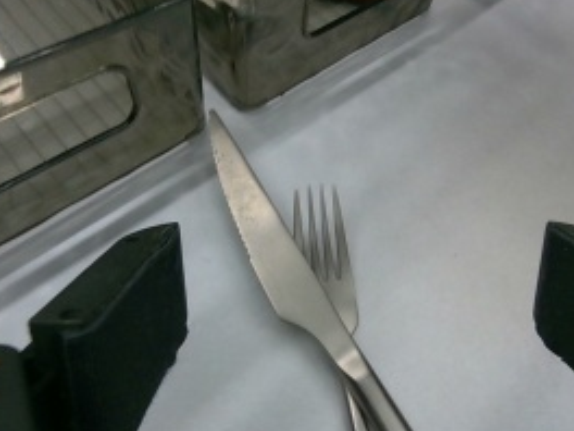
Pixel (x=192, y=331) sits 0.19 m from the camera.
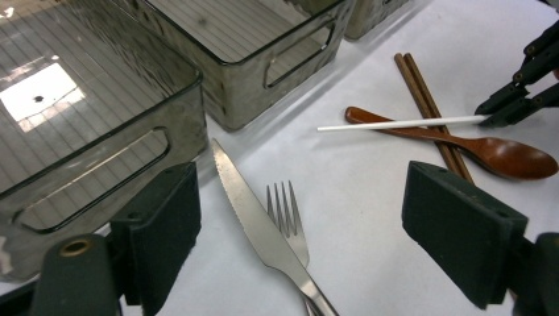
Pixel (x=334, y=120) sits 0.26 m from the camera.
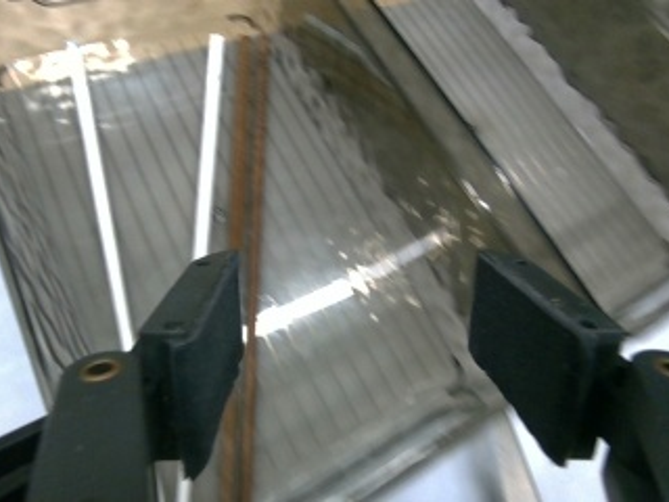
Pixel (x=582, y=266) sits 0.26 m from the camera.
